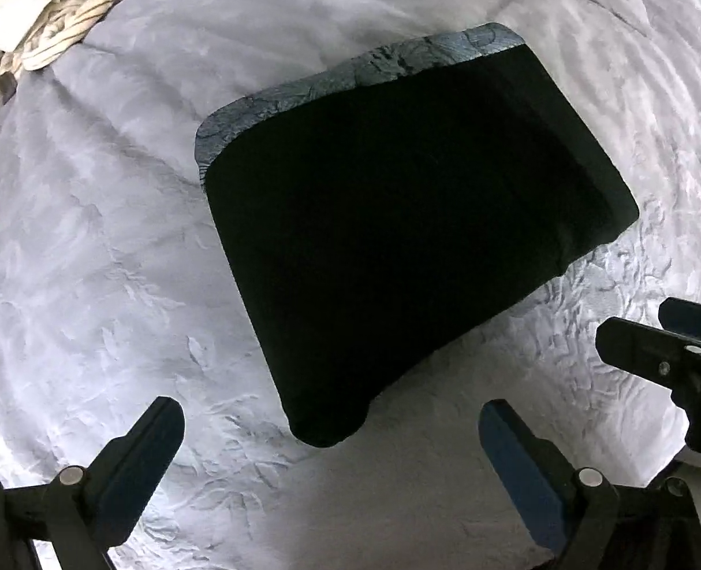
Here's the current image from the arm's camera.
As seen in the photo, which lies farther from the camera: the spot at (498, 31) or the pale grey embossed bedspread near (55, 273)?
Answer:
the pale grey embossed bedspread near (55, 273)
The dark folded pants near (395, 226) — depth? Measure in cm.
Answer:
18.9 centimetres
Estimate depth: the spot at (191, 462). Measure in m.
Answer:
0.203 metres
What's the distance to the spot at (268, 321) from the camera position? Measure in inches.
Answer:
7.3 inches
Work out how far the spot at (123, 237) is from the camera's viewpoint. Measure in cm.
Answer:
23.9 centimetres
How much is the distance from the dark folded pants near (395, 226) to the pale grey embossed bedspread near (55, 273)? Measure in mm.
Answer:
290 millimetres
